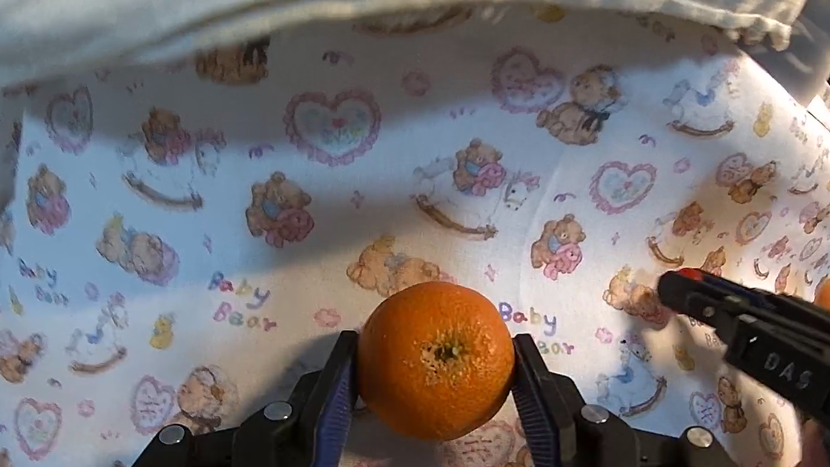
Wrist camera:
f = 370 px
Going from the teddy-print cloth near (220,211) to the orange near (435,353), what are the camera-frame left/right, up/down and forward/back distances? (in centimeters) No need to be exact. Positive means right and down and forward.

(9, 4, -4)

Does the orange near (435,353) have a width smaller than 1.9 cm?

no

